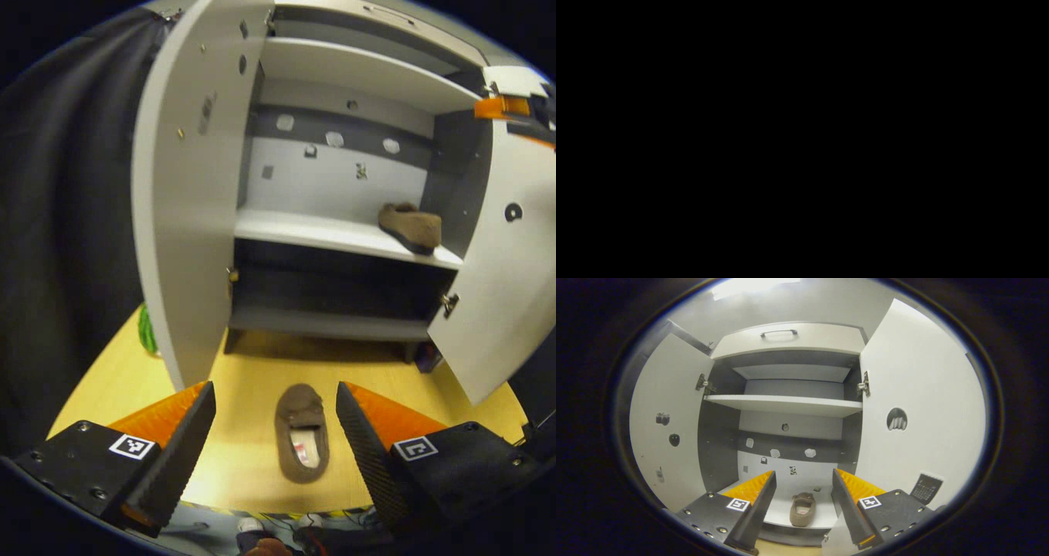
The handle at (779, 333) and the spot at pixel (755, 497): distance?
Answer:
435 mm
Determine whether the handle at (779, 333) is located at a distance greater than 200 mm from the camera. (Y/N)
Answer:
Y
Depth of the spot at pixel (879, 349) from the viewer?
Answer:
163 mm
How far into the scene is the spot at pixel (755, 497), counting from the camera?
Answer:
81 mm
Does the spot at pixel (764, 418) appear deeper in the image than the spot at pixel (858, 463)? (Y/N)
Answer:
Y
